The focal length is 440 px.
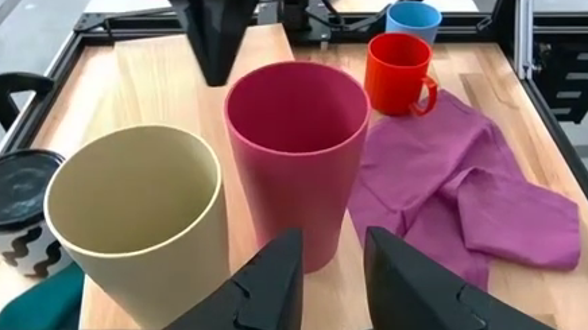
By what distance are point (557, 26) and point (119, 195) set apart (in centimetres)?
82.3

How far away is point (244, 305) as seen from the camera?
6.6 cm

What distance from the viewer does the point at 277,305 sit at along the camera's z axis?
0.066 metres

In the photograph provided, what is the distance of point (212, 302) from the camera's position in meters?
0.067

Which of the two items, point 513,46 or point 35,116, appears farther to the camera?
point 513,46

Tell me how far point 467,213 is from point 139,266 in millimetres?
405

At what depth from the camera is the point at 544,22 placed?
77.8 centimetres

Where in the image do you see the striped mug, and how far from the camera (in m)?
(12,206), 0.406 m

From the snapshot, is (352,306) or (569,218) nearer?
(352,306)

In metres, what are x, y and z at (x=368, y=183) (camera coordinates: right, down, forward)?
(0.093, 0.024, 0.544)

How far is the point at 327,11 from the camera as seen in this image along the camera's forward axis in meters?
0.763

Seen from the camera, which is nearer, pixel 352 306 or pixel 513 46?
pixel 352 306

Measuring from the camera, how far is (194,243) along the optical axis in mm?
187

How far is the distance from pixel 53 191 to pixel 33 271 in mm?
313

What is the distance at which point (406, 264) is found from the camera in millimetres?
80

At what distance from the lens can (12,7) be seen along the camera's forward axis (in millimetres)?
2610

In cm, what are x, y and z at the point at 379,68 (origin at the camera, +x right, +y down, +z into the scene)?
(11.4, -12.8, 57.9)

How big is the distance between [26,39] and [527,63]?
2.525 meters
